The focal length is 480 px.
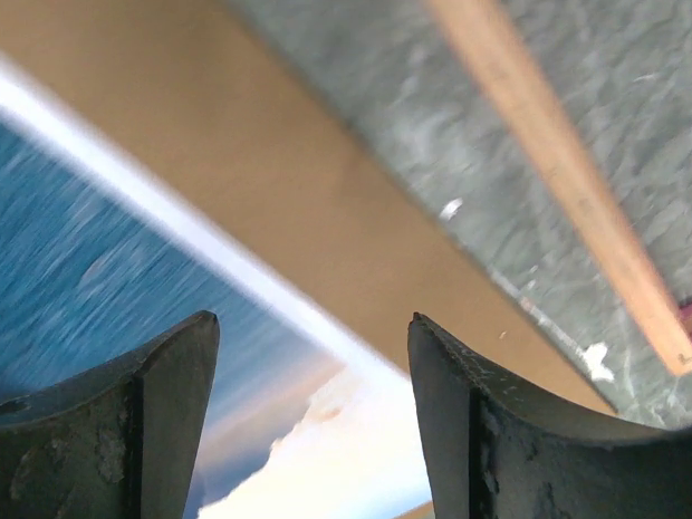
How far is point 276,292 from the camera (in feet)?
0.756

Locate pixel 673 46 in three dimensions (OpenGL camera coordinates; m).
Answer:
(0.119, 0.078, -0.178)

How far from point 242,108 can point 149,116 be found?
0.121 ft

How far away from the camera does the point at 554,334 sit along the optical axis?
25.5 centimetres

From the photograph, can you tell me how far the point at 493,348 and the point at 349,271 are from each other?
0.092m

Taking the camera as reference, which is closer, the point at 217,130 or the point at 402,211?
the point at 217,130

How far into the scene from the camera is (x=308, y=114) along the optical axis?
0.188m

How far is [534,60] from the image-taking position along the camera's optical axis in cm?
18.0

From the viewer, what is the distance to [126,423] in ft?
0.270

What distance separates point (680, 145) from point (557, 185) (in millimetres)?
60

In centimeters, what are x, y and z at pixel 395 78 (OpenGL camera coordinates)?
(1.9, 6.8, -18.2)

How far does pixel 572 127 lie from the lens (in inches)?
7.63

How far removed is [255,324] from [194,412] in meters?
0.117

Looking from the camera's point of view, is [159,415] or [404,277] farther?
[404,277]

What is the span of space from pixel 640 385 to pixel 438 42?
0.742 ft

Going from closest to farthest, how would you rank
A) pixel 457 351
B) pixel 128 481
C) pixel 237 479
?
pixel 128 481 → pixel 457 351 → pixel 237 479

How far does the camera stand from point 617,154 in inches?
7.90

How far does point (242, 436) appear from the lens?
0.290m

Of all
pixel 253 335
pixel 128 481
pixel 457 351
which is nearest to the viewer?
pixel 128 481

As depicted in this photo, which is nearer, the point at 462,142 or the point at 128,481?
the point at 128,481

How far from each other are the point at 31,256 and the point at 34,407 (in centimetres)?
17.1

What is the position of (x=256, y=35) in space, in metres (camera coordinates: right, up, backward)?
(-0.032, 0.080, -0.172)

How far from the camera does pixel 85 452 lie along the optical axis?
0.224ft
